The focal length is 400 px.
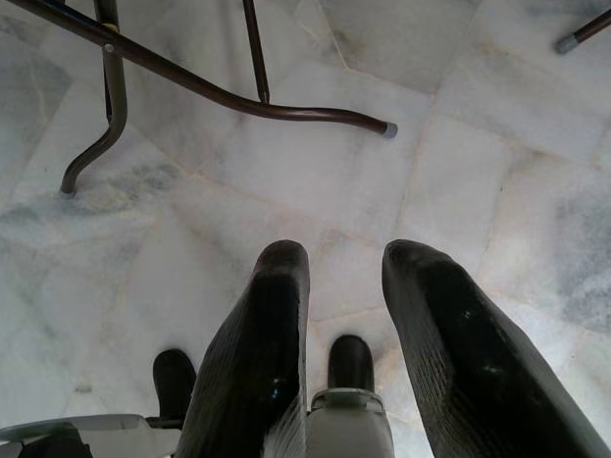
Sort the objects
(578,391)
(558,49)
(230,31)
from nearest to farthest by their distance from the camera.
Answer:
(578,391) → (558,49) → (230,31)

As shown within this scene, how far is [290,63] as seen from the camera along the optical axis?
760mm

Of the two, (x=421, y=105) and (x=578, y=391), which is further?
(x=421, y=105)

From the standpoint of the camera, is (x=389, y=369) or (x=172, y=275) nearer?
(x=389, y=369)

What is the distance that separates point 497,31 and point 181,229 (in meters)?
0.676

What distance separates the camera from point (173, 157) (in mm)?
752

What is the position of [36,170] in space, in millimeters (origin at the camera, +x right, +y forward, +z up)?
(-541, 793, 118)

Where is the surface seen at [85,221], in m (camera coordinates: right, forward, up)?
(-0.418, 0.751, 0.014)

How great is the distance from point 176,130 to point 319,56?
1.015ft

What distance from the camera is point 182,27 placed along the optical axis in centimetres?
82.6

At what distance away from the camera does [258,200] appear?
711 mm

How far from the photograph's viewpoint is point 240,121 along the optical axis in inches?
29.41

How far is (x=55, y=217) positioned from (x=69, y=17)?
1.580ft

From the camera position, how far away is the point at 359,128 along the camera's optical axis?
711mm

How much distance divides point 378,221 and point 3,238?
721 millimetres

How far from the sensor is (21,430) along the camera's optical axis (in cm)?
32.0

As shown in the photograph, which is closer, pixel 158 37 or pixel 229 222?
pixel 229 222

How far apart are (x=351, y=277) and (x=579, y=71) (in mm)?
529

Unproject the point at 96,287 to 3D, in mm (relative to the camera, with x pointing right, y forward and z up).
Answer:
(-381, 720, -108)

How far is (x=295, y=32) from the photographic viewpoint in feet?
2.533

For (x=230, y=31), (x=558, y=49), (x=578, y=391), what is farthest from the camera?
(x=230, y=31)

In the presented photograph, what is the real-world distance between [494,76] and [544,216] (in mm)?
260

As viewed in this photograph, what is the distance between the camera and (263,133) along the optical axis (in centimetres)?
73.6
